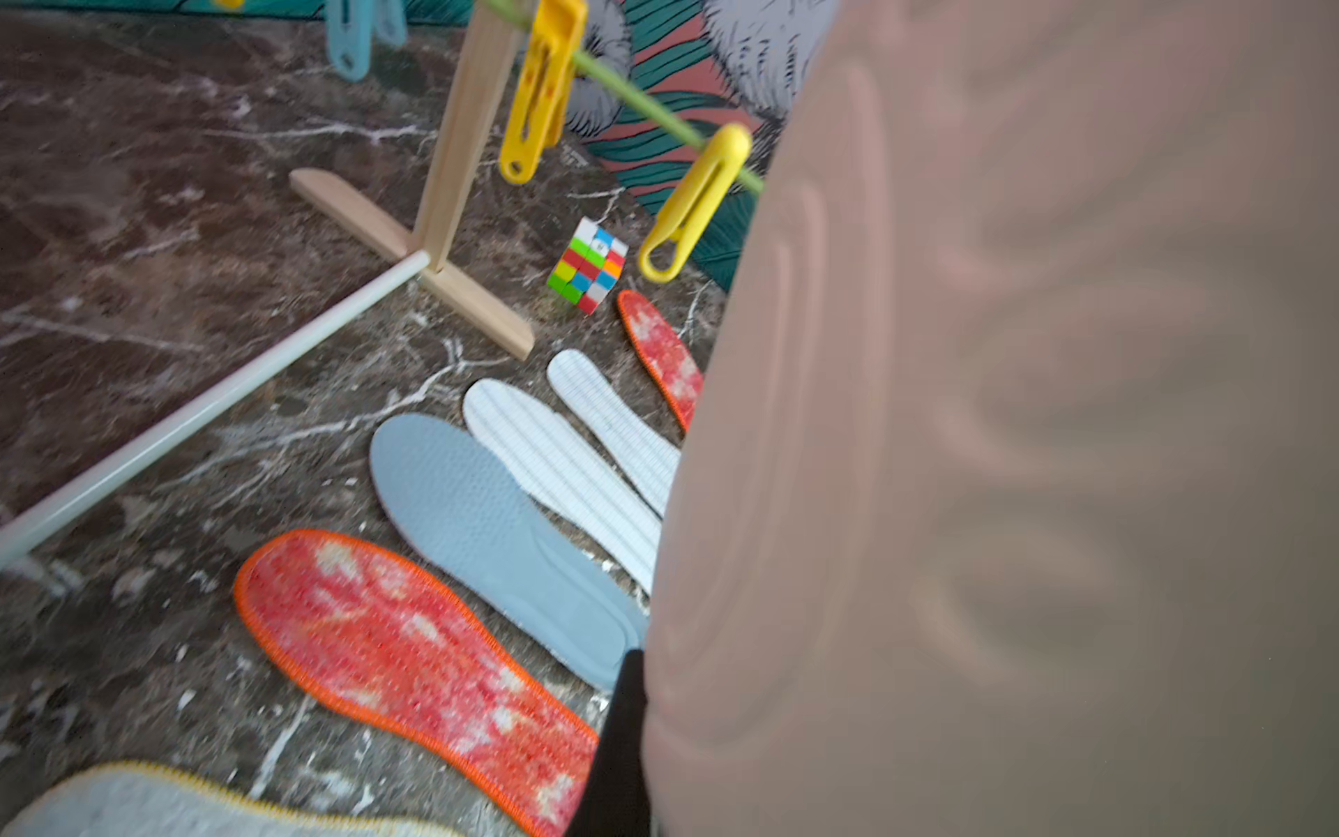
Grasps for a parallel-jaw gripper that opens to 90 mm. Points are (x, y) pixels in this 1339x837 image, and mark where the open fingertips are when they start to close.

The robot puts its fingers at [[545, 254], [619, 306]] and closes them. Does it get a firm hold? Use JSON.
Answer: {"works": true}

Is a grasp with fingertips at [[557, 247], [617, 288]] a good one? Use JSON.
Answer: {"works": true}

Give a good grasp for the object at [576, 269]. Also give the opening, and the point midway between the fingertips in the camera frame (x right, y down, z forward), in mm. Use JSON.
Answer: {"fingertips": [[555, 248], [618, 290]], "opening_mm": 75, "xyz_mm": [-73, -133, 493]}

